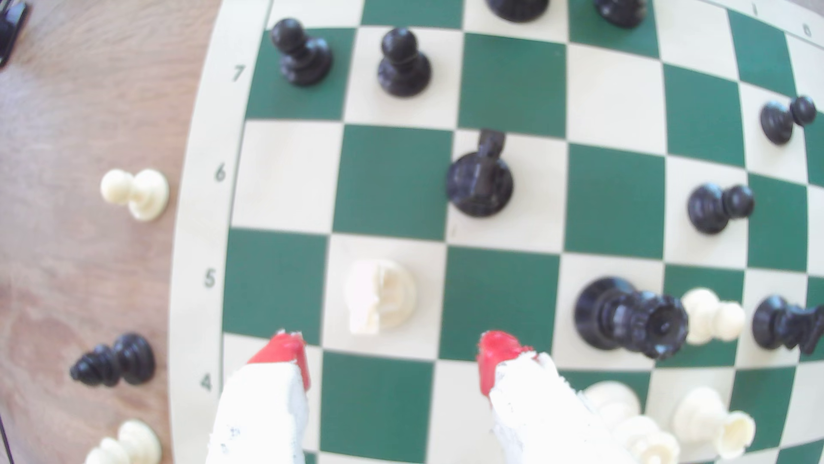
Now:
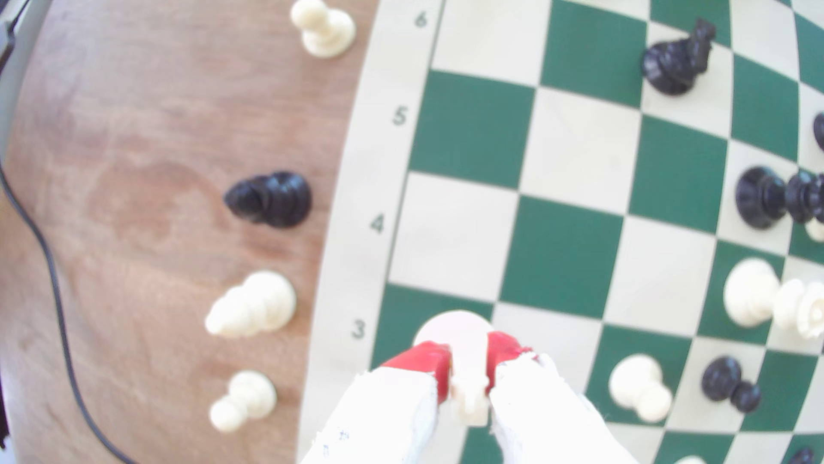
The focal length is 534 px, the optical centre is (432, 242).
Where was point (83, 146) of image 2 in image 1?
out of view
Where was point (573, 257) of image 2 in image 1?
[385, 404]
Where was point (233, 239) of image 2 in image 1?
[106, 389]
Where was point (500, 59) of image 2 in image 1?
[293, 209]
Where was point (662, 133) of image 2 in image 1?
[473, 263]
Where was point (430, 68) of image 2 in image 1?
[230, 226]
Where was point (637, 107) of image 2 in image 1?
[441, 238]
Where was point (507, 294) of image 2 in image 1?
[326, 441]
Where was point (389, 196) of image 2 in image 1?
[211, 355]
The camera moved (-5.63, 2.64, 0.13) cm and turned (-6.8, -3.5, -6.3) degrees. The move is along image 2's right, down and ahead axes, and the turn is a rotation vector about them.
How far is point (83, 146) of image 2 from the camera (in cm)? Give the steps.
In image 1: out of view, so can't triangulate
Depth ≈ 18.8 cm
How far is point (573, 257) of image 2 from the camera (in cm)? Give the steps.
In image 1: (385, 404)
Lens distortion: too large to triangulate
Depth ≈ 17.1 cm
